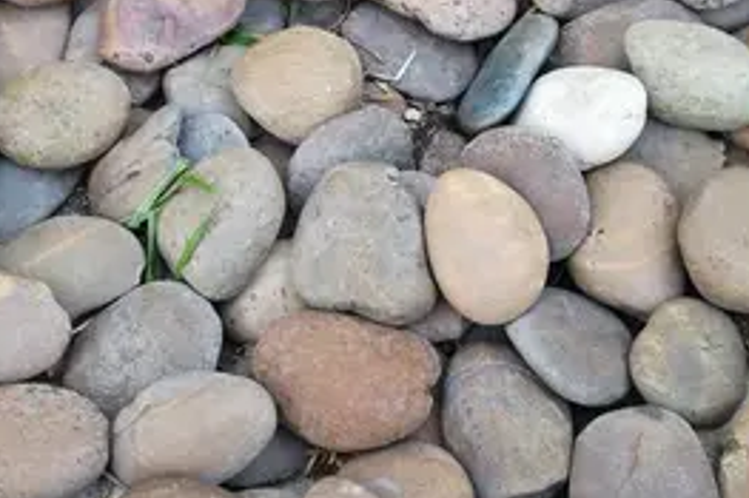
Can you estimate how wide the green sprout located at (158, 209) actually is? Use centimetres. 2.2 cm
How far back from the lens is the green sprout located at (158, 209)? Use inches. 25.4 in
